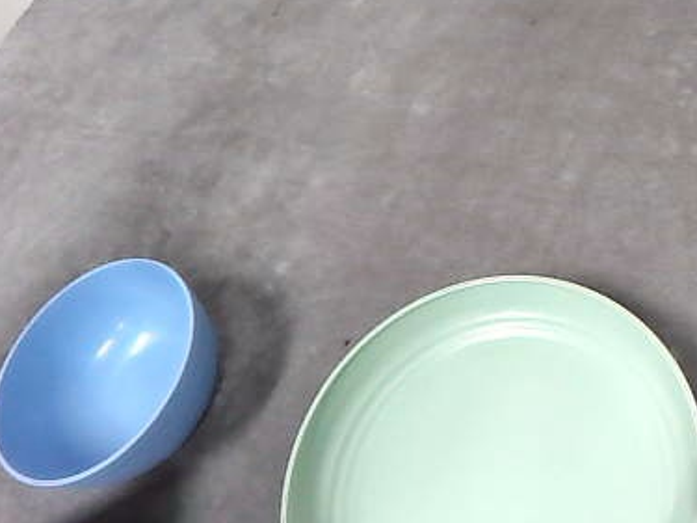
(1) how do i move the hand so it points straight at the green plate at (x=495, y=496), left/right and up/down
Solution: 2.0 cm right, 15.8 cm down
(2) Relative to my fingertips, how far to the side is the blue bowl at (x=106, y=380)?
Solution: 20.7 cm left
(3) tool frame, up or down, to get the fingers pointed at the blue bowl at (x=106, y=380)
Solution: down
